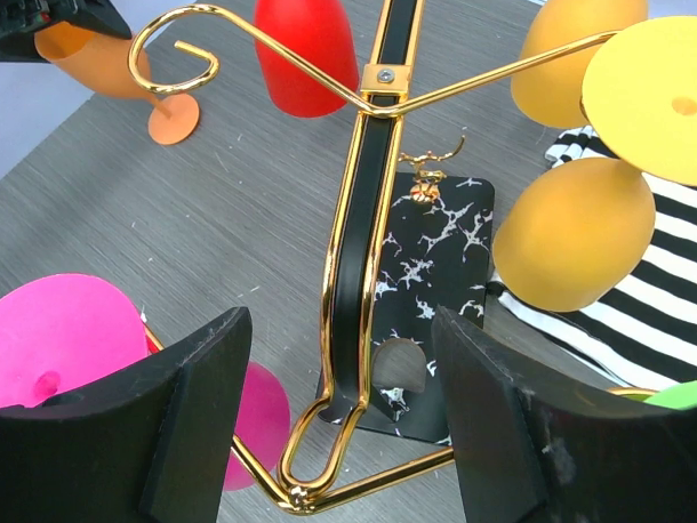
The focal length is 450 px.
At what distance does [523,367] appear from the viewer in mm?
93

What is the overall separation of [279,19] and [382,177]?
217 millimetres

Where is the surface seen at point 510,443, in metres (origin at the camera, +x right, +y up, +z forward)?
(0.030, -0.034, 0.082)

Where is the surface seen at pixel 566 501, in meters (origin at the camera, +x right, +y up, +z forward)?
(0.032, -0.035, 0.065)

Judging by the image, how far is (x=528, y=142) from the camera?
493mm

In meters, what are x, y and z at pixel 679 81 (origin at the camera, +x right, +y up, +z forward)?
(0.126, 0.069, 0.170)

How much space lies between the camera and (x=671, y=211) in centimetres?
43.2

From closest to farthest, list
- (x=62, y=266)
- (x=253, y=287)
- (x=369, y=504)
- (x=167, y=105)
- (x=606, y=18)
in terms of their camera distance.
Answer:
(x=606, y=18), (x=369, y=504), (x=253, y=287), (x=62, y=266), (x=167, y=105)

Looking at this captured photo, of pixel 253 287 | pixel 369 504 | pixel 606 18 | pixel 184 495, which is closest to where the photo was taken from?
pixel 184 495

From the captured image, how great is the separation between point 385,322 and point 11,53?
1.404ft

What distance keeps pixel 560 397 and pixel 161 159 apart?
58.3 centimetres

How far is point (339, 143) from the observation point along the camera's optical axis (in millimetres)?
533

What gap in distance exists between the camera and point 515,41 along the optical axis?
1.806 ft

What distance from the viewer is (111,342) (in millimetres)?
147

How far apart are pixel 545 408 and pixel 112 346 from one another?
13.3 centimetres

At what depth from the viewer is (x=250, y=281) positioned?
48.2cm

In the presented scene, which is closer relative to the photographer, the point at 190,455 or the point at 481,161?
the point at 190,455

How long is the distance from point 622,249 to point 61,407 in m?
0.254

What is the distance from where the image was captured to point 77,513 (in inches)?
2.39

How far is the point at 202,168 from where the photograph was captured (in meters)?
0.551

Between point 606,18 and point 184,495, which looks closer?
point 184,495

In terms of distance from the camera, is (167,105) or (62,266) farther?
(167,105)

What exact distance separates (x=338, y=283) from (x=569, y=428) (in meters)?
0.112
